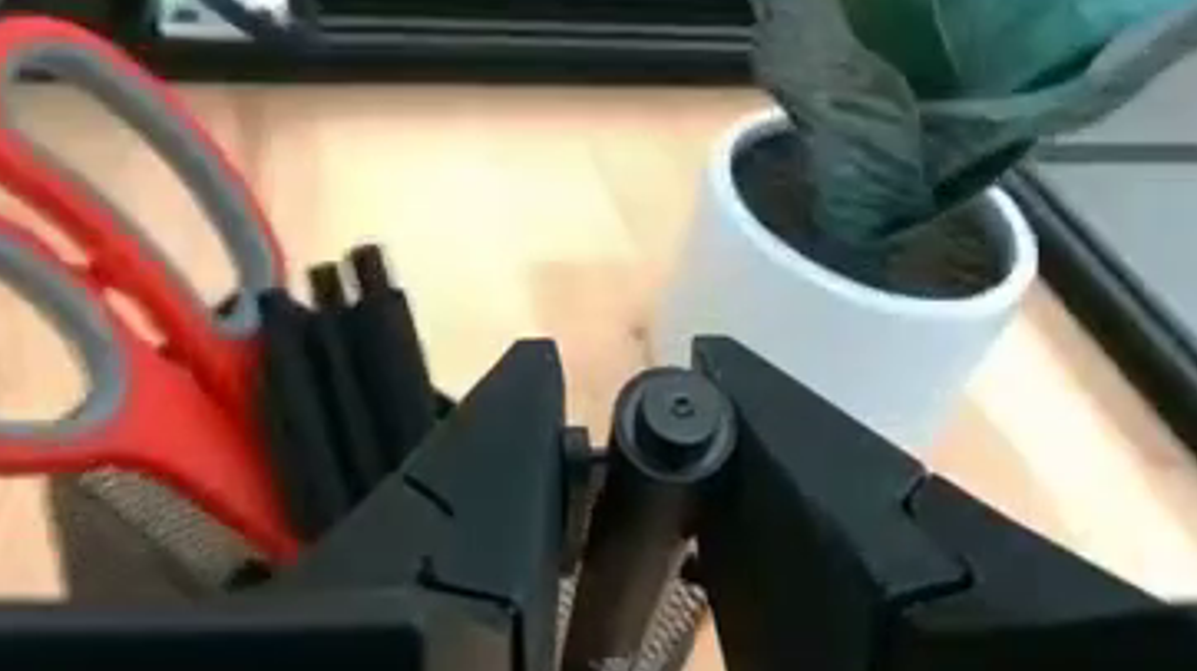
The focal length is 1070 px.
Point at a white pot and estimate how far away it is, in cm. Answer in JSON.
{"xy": [881, 348], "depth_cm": 28.4}
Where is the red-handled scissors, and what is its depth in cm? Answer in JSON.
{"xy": [160, 424], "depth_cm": 17.1}
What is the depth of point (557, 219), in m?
0.394
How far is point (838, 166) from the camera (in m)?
0.280
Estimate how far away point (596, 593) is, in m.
0.108
